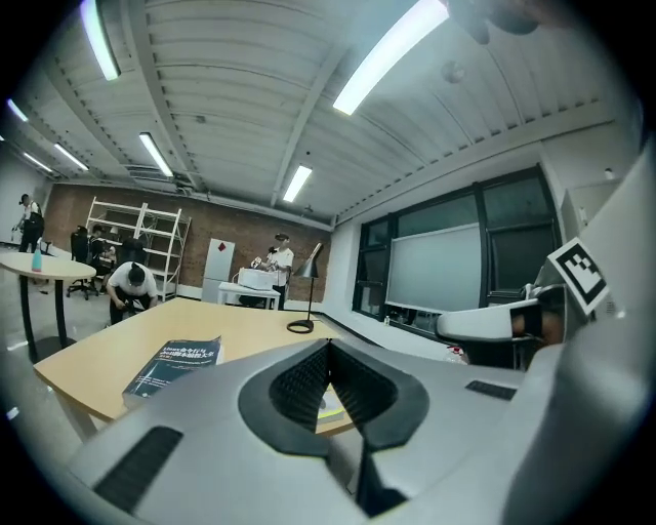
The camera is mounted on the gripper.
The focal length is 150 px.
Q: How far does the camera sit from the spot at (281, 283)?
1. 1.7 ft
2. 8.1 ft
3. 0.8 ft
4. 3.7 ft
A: 2. 8.1 ft
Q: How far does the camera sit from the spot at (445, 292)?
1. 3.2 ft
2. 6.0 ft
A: 2. 6.0 ft
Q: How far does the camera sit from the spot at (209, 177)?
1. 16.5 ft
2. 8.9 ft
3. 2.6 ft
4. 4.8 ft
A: 2. 8.9 ft
